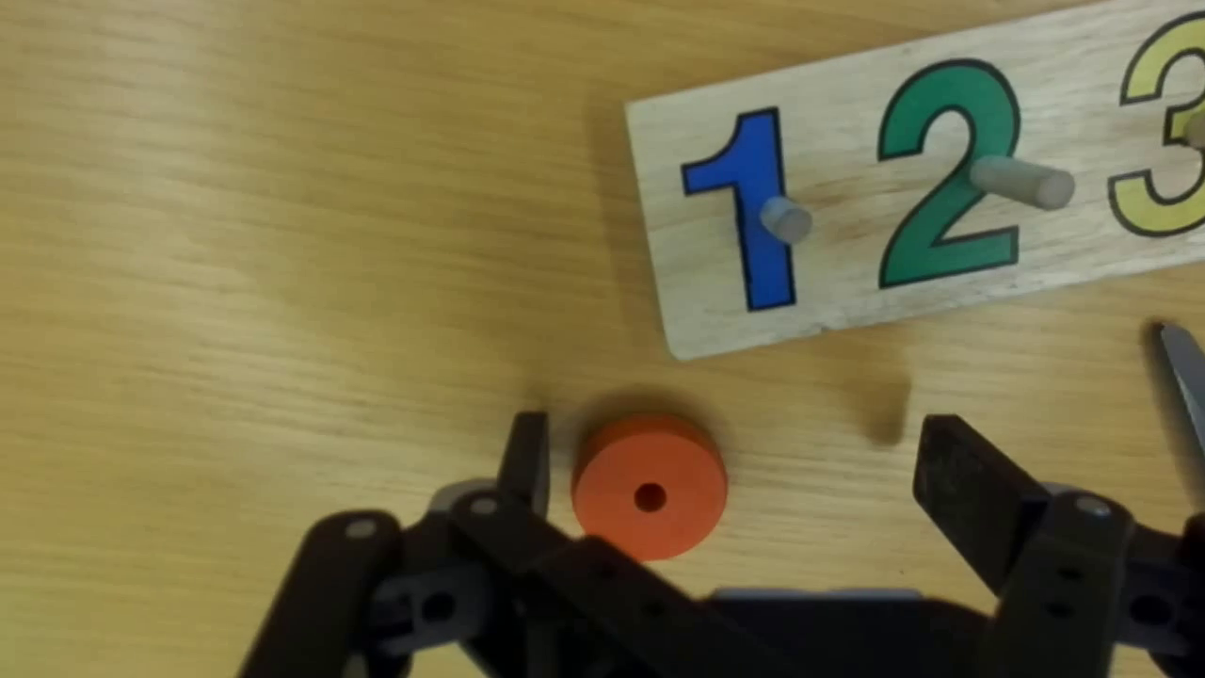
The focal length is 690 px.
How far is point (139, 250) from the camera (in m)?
0.146
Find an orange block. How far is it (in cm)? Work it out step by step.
Pixel: (650, 466)
Edges: (571, 487), (728, 487)
Size in pixels = 728 - 571 = 157 px
True size: about 3.6 cm
Depth = focal length * true size / size in pixels = 690 * 3.6 / 157 = 15.8 cm
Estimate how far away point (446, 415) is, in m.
0.162
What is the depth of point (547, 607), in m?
0.091
